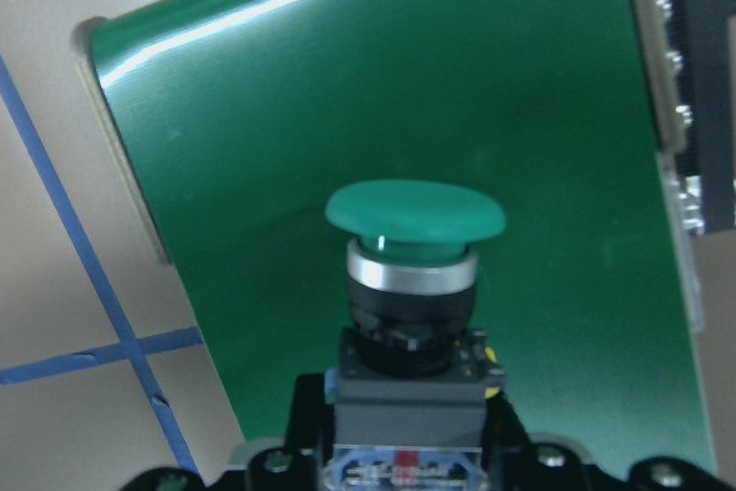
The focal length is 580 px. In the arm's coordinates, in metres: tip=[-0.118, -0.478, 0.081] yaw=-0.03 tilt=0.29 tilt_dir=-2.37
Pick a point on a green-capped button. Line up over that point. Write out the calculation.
Green-capped button: pixel (416, 221)
Going straight down, the gripper lands at: (394, 406)
Error right in the picture ~ 0.006 m
Error up in the picture ~ 0.059 m
Picture right, in the arm's axes = (cos(yaw), sin(yaw)) = (cos(-0.03), sin(-0.03)) = (1.000, -0.030)
Picture up, in the arm's axes = (-sin(yaw), cos(yaw)) = (0.030, 1.000)
Move = error right * picture right + error up * picture up = 0.006 * (1.000, -0.030) + 0.059 * (0.030, 1.000) = (0.008, 0.059) m
New position = tip + move = (-0.118, -0.478) + (0.008, 0.059) = (-0.110, -0.419) m
Distance to move = sqrt(0.008**2 + 0.059**2) = 0.060 m
Lined up to begin with (within 0.02 m)? 0.060 >= 0.02, so no
